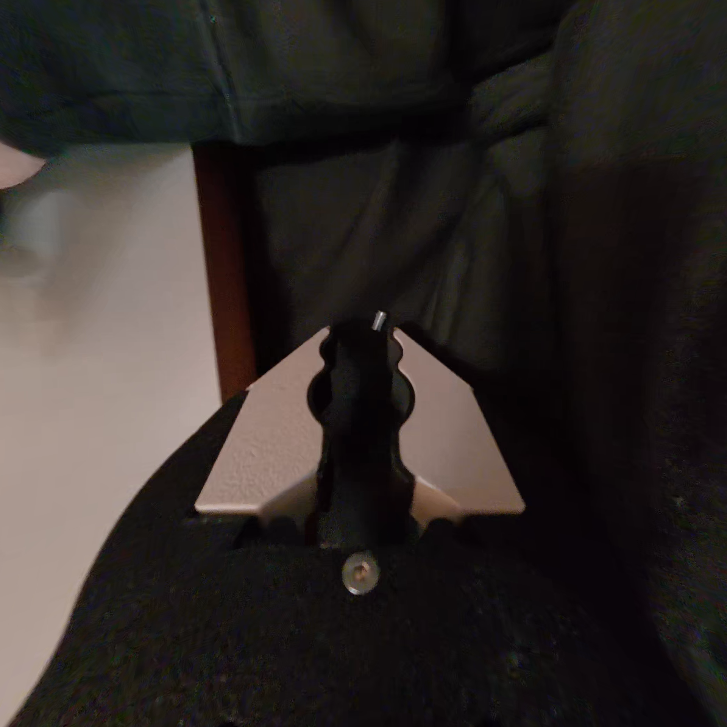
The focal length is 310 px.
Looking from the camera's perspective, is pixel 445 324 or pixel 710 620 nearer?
pixel 710 620

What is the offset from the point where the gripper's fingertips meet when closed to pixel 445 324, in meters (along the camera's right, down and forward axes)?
(0.035, -0.002, -0.021)

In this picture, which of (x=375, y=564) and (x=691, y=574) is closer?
(x=375, y=564)

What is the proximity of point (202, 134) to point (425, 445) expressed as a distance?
0.407ft

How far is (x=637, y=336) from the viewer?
0.274 ft

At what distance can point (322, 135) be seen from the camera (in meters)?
0.114

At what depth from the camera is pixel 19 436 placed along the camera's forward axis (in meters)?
0.135

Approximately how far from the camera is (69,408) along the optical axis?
5.18 inches

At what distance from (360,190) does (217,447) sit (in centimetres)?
11.7

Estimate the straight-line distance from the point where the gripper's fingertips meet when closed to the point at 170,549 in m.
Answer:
0.114

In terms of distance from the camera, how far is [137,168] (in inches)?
4.83

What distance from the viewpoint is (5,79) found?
0.075 metres

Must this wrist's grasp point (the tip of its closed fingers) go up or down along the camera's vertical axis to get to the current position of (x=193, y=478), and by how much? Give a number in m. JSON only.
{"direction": "down", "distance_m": 0.040}

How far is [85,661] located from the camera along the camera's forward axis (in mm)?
43

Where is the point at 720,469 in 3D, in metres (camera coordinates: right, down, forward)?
(0.079, 0.024, 0.068)

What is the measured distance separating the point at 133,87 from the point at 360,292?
0.093 meters

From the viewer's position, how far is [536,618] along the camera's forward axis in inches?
1.78

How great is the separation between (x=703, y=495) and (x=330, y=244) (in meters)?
0.146

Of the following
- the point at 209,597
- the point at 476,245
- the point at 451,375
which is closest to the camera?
the point at 209,597

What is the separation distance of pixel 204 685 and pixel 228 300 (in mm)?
123

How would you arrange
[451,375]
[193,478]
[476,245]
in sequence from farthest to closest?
1. [476,245]
2. [451,375]
3. [193,478]

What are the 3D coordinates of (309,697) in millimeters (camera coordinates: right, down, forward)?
(-7, 42, 38)

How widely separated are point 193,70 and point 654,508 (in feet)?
0.563

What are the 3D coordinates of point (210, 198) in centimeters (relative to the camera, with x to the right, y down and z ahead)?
(-6.4, -6.8, 12.7)

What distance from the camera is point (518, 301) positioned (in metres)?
0.123

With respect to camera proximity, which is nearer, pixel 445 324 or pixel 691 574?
pixel 691 574

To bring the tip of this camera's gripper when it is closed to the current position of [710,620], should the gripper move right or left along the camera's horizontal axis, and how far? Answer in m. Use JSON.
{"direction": "right", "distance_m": 0.082}
